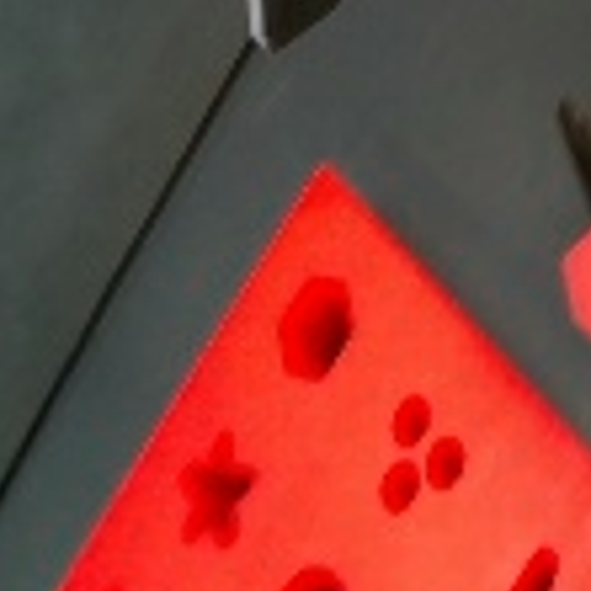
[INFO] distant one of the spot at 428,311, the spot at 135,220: The spot at 135,220
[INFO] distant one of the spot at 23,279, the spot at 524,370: The spot at 23,279
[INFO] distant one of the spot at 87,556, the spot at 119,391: The spot at 119,391
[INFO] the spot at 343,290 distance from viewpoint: 14.8 inches
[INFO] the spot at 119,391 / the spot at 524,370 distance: 9.1 inches
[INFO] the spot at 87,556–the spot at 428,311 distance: 7.3 inches
